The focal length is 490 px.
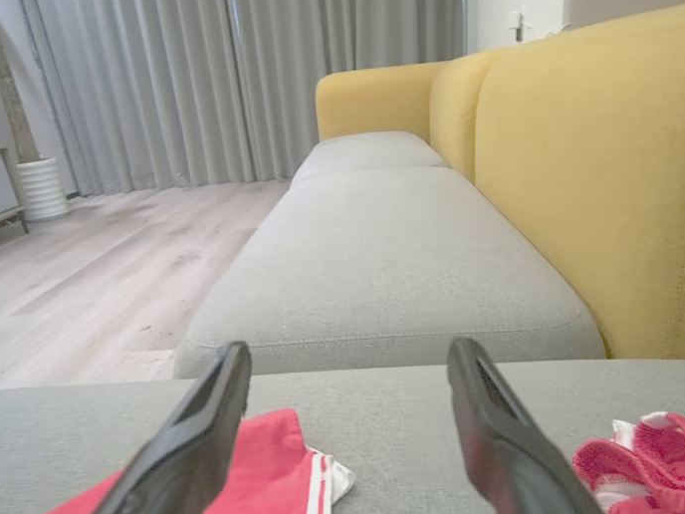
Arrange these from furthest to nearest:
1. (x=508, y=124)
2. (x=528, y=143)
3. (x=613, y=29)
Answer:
(x=508, y=124), (x=528, y=143), (x=613, y=29)

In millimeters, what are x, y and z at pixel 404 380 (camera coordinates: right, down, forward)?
(56, 110, 427)

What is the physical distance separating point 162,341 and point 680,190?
4.129 feet

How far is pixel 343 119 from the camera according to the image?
108.85 inches

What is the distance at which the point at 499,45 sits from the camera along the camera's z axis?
2446 mm

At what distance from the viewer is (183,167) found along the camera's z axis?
379.6cm

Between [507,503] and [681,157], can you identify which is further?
[681,157]

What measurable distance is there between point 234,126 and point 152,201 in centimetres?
80.9

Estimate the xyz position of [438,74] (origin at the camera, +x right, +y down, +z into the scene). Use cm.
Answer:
(45.3, -85.3, 241.8)

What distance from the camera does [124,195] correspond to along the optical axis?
12.350ft

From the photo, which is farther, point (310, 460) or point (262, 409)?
point (262, 409)

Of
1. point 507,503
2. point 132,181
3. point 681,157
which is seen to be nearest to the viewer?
point 507,503

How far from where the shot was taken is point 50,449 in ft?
1.177

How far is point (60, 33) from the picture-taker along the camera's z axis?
11.518 ft

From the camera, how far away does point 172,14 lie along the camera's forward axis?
11.329ft

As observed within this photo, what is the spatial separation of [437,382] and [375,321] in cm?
18.9

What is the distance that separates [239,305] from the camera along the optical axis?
667 mm

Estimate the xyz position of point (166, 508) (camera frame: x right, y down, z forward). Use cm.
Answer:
(-2.5, 3.6, 6.6)

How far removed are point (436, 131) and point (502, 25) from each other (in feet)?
2.000

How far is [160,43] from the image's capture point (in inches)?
138.45

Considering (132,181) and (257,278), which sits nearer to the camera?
(257,278)

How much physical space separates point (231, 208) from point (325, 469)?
2741 millimetres

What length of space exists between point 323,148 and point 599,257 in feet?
5.815
